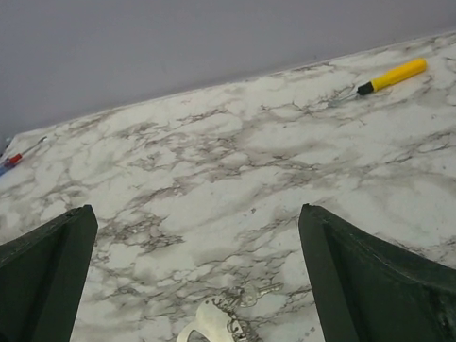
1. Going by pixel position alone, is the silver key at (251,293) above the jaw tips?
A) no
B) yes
A)
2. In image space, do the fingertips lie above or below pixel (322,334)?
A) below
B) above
B)
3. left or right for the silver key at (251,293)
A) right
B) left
A)
